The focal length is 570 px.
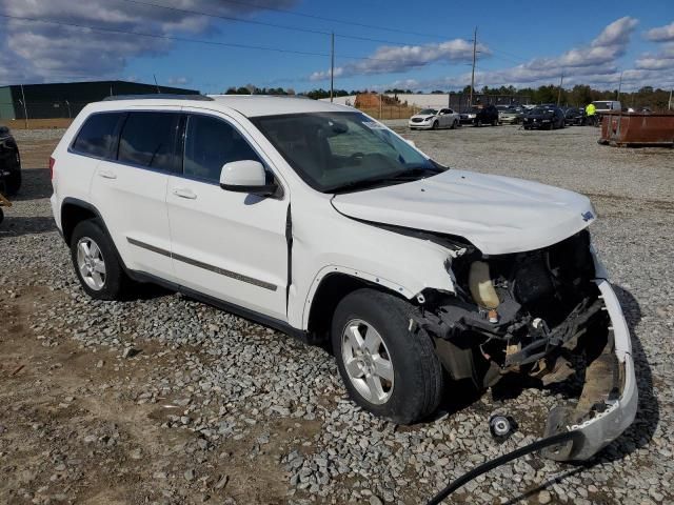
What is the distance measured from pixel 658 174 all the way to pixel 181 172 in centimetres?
1480

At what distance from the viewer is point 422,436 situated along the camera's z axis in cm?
334

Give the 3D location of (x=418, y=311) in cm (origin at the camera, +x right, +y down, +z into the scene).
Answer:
(45, 33, 313)

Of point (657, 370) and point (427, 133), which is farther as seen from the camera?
point (427, 133)

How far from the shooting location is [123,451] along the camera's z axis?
3.24m

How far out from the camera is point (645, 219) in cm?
942

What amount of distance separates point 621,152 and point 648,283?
1724 cm

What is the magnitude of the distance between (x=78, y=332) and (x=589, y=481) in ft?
13.2

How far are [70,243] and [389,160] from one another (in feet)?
11.0

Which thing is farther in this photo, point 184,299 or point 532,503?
point 184,299

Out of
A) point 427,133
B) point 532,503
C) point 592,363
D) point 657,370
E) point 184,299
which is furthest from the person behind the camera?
point 427,133

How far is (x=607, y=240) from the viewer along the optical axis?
7805 millimetres

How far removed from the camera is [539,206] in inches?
135

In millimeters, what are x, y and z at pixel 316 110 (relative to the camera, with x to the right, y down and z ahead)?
(-163, -1125, 4539)

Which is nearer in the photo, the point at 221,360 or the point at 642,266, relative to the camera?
the point at 221,360

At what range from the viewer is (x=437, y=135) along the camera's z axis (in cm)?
3309

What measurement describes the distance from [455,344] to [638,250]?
5.21 metres

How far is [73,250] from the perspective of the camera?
555 centimetres

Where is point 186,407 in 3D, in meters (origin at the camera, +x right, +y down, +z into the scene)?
(-0.97, 1.00, 3.70)

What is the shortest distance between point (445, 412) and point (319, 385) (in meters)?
0.89

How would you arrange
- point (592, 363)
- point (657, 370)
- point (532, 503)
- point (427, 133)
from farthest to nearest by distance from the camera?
1. point (427, 133)
2. point (657, 370)
3. point (592, 363)
4. point (532, 503)

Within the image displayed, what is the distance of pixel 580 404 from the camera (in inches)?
118

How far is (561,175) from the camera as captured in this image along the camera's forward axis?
15.2 metres
